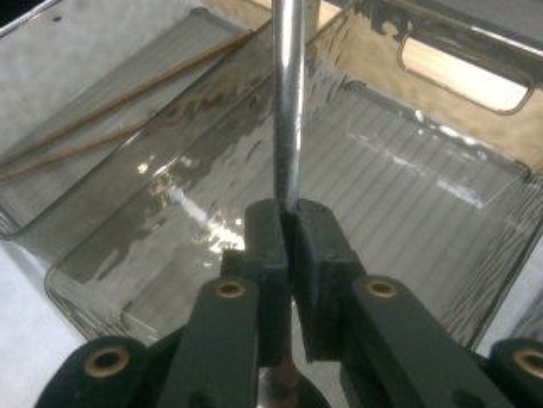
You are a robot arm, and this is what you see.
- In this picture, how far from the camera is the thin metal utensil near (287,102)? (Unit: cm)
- 8.5 centimeters
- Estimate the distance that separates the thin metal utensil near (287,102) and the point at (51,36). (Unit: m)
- 0.278 meters
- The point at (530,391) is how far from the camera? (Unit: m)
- 0.050 meters
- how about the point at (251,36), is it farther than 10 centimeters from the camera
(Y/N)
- Y
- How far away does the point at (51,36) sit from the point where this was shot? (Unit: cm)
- 27.5 centimeters
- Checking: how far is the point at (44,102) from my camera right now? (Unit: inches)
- 11.8 inches
